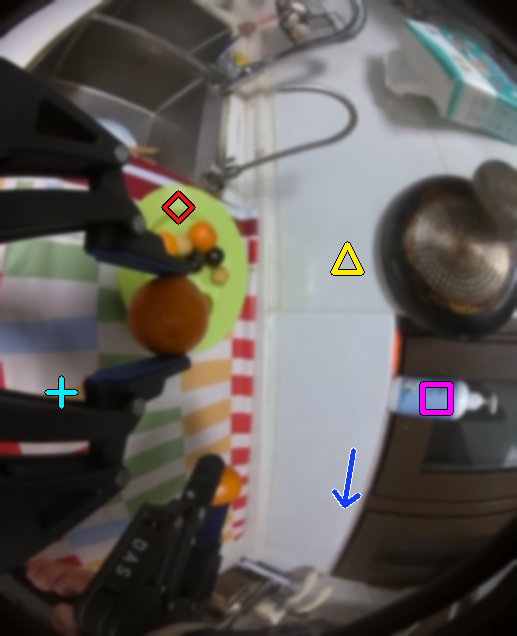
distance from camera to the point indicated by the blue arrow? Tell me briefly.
31.7 cm, roughly.

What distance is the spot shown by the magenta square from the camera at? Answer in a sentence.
It's 25.2 cm away.

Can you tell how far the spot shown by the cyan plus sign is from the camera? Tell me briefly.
18.3 cm or so.

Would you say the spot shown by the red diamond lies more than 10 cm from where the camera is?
Yes

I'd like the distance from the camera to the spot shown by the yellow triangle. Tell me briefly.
Looks like 33.0 cm.

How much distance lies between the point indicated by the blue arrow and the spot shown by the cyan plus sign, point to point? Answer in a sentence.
My estimate is 47.0 cm.

